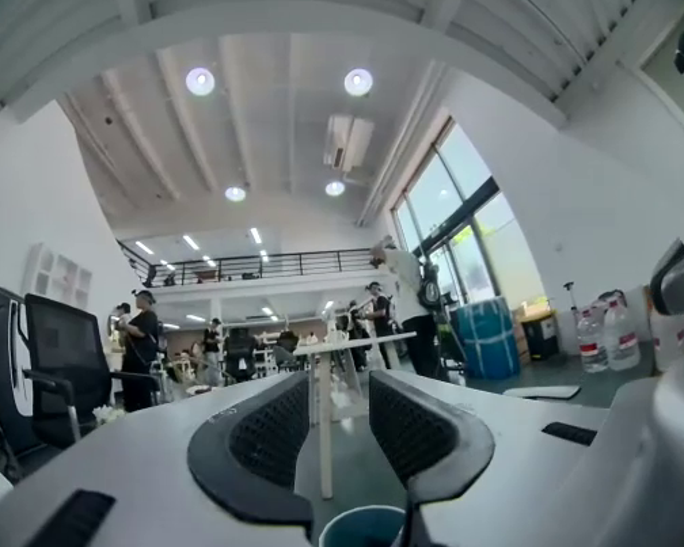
Which of pixel (234, 136) and pixel (205, 211) is the camera farther from? Return JSON.
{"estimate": "pixel (205, 211)"}
Which of pixel (386, 190) and pixel (316, 240) is the camera farther from? Return JSON.
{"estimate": "pixel (316, 240)"}
Which of pixel (235, 110) and pixel (186, 288) is the camera farther from? Return JSON.
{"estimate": "pixel (186, 288)"}
What's the distance from my viewpoint to pixel (452, 121) in metres? A rough figure will do. Return JSON.
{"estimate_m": 3.2}
Measure pixel (452, 121) to pixel (186, 288), straight line. Report lengths in metres. A rough figure will do. Return JSON.
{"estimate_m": 7.8}
Find the real distance, not the image one, between pixel (386, 190) and pixel (205, 211). Report lengths in metres. A rough figure will do. Return JSON.
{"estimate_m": 5.7}
